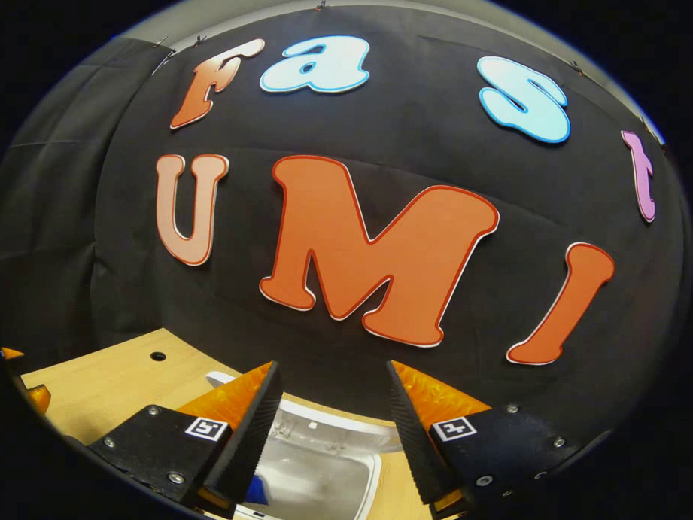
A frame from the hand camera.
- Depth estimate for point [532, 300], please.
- 29.9 cm
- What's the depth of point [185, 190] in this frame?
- 44.7 cm
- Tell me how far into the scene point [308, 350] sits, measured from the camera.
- 45.9 cm
